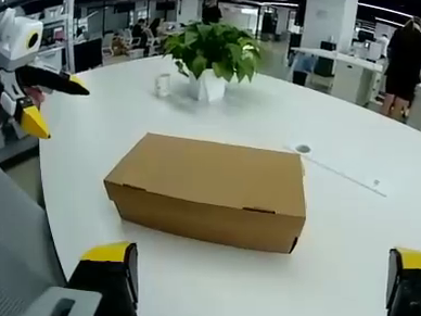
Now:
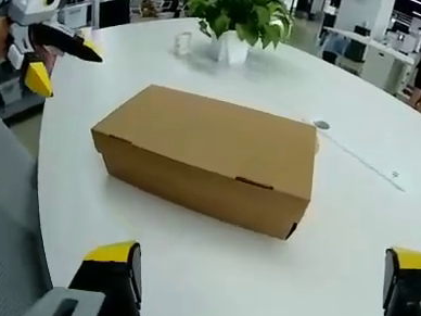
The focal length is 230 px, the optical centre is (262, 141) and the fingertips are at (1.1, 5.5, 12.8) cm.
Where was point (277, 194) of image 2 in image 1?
[278, 217]
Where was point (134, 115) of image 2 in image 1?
[138, 164]
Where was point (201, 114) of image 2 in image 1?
[198, 157]
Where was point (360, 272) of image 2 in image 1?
[359, 271]
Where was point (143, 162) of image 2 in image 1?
[153, 205]
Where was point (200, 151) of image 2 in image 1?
[205, 190]
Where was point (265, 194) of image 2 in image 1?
[266, 217]
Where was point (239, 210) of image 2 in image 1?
[242, 234]
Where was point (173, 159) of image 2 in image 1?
[181, 199]
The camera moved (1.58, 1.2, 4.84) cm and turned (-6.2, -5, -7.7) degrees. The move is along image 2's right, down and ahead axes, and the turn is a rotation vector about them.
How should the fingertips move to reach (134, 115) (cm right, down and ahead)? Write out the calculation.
In image 1: (138, 164)
Lens distortion: significant, but it mostly cancels in the depth
With the camera's turn undone = (138, 164) rotated by (6.2, 5, 7.7) degrees = (163, 124)
Shift in x = 163 - 134 = 29 px
Pixels from centre = 163 - 262 = -99 px
Depth = (focal length * move right - pixels from centre * move ahead) / shift = (230 * 1.58 - (-99) * 4.84) / 29 = (363.4 - (-479.16)) / 29 = 842.56 / 29 = 29.1 cm
Right of the camera ~ -18.4 cm
Down from the camera ~ -3.7 cm
From the fingertips = (right, down, depth) - fingertips = (-18.4, -3.7, 29.1) - (1.1, 5.5, 12.8) = (-19.5, -9.2, 16.3) cm
Between the fingers? no
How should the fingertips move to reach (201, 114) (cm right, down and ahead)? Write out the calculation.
In image 1: (198, 157)
Lens distortion: small
With the camera's turn undone = (198, 157) rotated by (6.2, 5, 7.7) degrees = (219, 125)
Shift in x = 219 - 201 = 18 px
Pixels from centre = 219 - 262 = -43 px
Depth = (focal length * move right - pixels from centre * move ahead) / shift = (230 * 1.58 - (-43) * 4.84) / 18 = (363.4 - (-208.12)) / 18 = 571.52 / 18 = 31.8 cm
Right of the camera ~ -8.7 cm
Down from the camera ~ -3.8 cm
From the fingertips = (right, down, depth) - fingertips = (-8.7, -3.8, 31.8) - (1.1, 5.5, 12.8) = (-9.8, -9.3, 19.0) cm
Between the fingers? no
